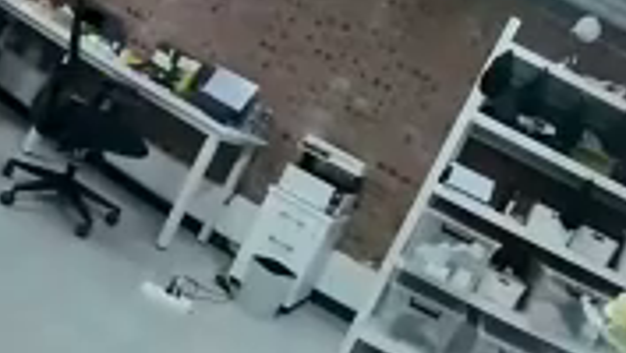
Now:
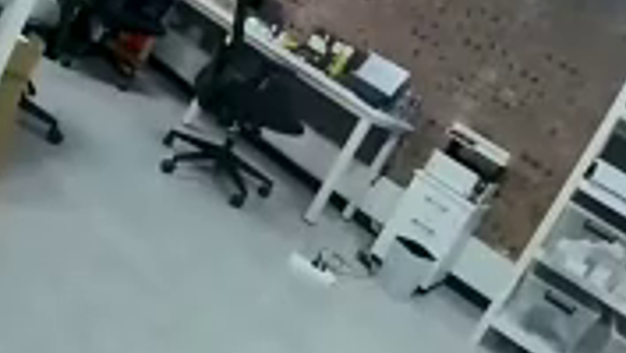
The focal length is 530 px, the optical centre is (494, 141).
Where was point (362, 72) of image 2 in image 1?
[208, 87]
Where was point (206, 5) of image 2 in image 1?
[44, 23]
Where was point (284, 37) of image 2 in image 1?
[127, 54]
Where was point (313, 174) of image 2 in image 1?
[162, 197]
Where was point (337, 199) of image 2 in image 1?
[190, 221]
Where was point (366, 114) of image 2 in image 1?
[214, 131]
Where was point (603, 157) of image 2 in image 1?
[458, 160]
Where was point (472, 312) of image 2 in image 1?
[338, 326]
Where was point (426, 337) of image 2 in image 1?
out of view
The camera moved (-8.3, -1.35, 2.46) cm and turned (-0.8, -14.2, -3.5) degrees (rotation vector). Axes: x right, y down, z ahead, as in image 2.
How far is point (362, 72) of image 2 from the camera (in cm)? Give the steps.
In image 1: (208, 87)
Lens distortion: too large to triangulate
Depth by eye ~ 330.6 cm
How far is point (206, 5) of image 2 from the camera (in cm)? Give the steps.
In image 1: (44, 23)
Lens distortion: too large to triangulate
Depth by eye ~ 323.6 cm
